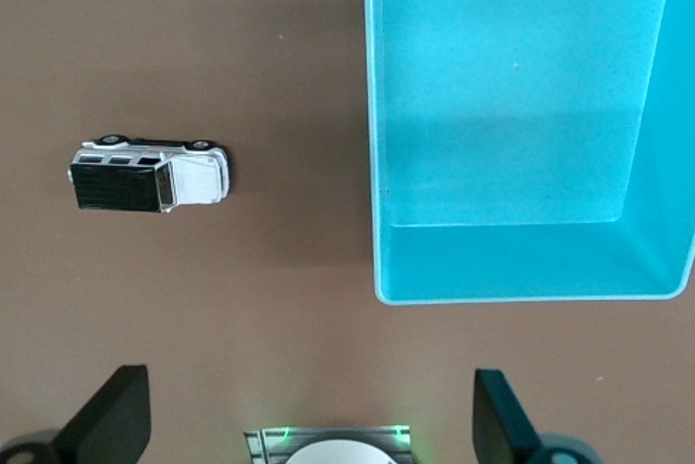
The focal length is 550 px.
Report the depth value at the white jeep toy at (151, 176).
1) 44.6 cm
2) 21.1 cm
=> 1)
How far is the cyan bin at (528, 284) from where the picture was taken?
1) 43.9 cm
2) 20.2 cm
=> 1)
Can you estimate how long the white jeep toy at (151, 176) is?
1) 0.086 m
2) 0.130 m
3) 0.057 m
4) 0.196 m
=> 2)
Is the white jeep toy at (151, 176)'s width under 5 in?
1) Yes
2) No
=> 1)
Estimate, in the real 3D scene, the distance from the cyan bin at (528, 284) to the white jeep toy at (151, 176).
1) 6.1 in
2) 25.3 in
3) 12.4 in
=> 3)
